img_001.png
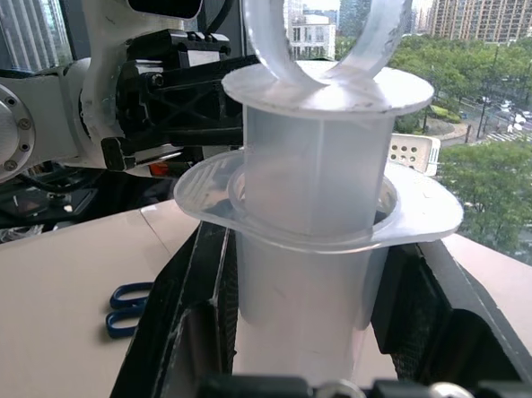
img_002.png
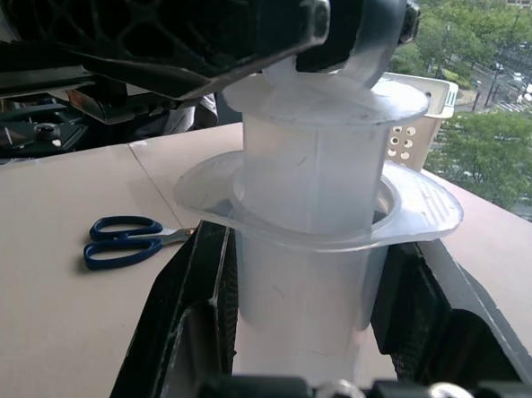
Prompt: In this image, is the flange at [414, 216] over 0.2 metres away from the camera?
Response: nope

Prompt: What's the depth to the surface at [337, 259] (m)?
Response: ~0.068 metres

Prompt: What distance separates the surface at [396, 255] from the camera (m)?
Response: ~0.073 metres

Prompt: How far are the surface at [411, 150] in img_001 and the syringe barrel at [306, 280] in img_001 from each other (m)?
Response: ~0.496 metres

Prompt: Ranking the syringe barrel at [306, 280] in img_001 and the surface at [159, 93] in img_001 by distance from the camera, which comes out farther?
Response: the surface at [159, 93] in img_001

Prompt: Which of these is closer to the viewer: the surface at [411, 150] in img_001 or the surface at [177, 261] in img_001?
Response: the surface at [177, 261] in img_001

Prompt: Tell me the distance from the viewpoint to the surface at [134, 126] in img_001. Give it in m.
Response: ~0.150 metres

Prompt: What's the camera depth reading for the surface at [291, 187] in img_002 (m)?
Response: ~0.065 metres

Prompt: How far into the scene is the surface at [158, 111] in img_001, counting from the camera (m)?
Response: ~0.137 metres

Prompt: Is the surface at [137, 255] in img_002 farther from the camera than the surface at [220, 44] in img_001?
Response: yep

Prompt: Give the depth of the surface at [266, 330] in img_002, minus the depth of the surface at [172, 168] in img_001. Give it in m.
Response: -0.068 metres

